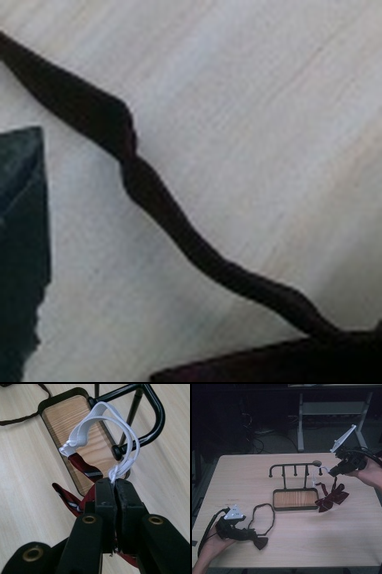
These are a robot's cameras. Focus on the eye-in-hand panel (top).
Q1. Not the pixel distance, the real one: how far is the spot at column 169, row 104 from the spot at column 90, row 45? Reply in plain English.
A1. I get 2.2 centimeters.

Q2. Estimate depth: the spot at column 182, row 315. Reply in plain English.
A2. Roughly 14.1 centimeters from the viewpoint.

Q3. Is the spot at column 63, row 179 nearer than 7 centimeters to the camera or not? Return a boolean.
A3. false

Q4. Work out how far the spot at column 233, row 202 is from the camera's viewpoint. Reply in plain English.
A4. Looks like 14.8 centimeters.

